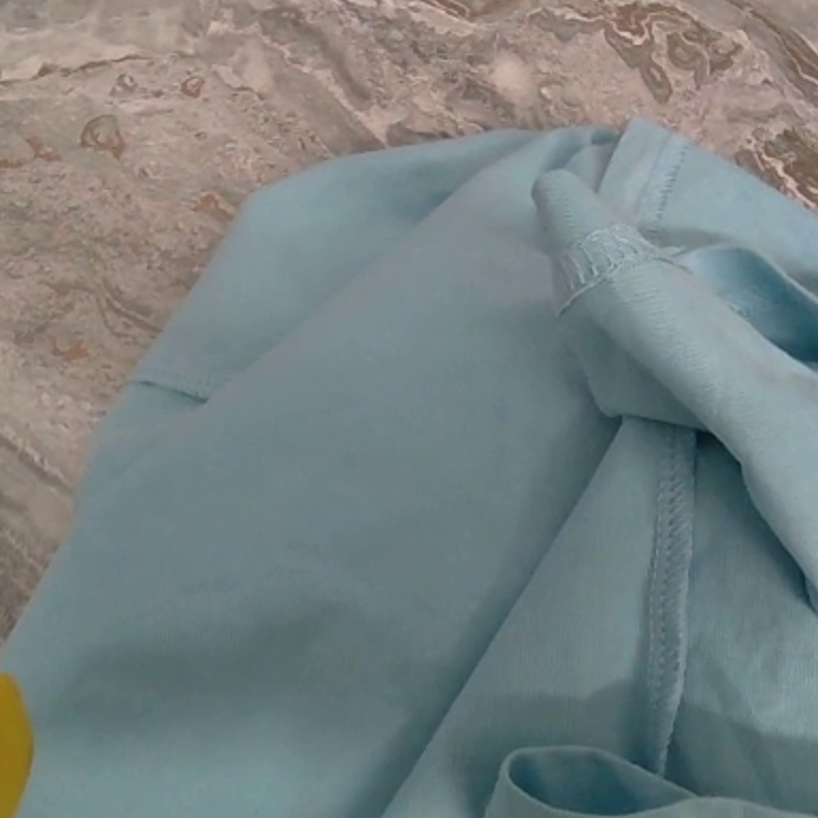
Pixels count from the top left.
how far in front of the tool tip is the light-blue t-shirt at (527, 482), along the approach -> Still 83 millimetres.
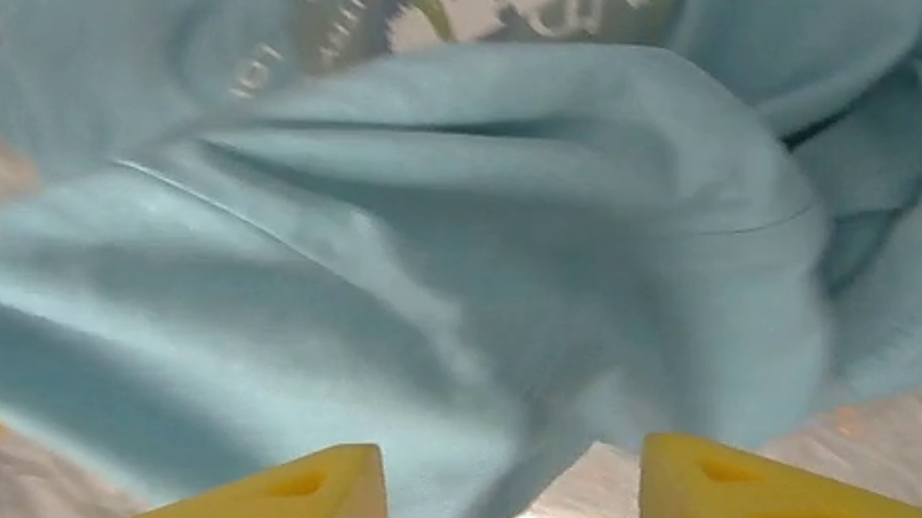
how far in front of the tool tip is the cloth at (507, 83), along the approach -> Still 78 millimetres.
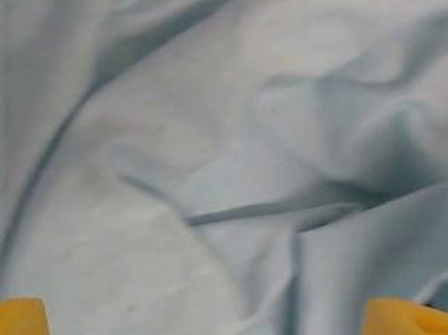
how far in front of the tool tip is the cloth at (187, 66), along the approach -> Still 123 millimetres.
